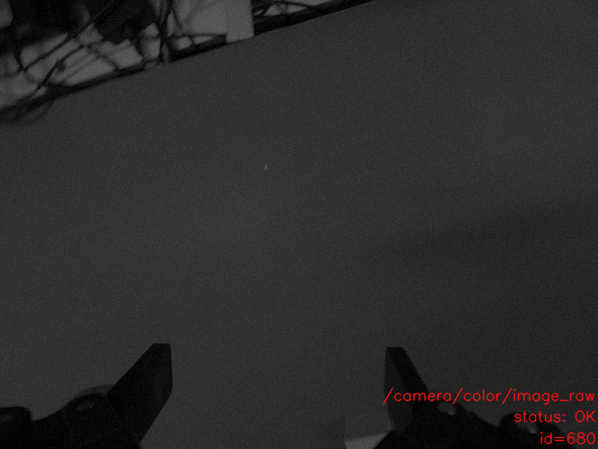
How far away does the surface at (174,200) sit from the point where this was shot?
It's 54 cm away.
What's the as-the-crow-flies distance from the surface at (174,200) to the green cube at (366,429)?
About 43 cm.
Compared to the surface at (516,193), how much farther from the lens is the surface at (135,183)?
by 7 cm
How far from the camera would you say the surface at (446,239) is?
About 50 cm.
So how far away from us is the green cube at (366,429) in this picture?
It's 49 cm away.
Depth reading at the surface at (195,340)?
Close to 56 cm.
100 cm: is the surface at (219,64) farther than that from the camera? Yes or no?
no
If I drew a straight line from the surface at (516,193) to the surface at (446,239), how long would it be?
Roughly 11 cm.
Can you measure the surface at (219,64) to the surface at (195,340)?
approx 41 cm
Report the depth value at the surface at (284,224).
The depth is 52 cm.
